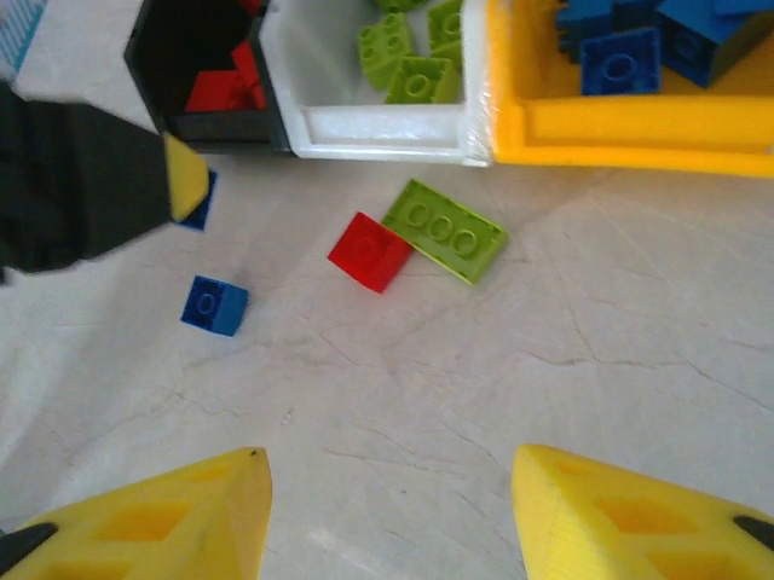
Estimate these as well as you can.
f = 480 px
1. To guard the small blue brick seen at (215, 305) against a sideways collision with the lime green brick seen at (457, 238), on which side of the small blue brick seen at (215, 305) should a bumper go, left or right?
right
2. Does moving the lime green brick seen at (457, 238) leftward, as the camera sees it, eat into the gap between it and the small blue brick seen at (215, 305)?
yes
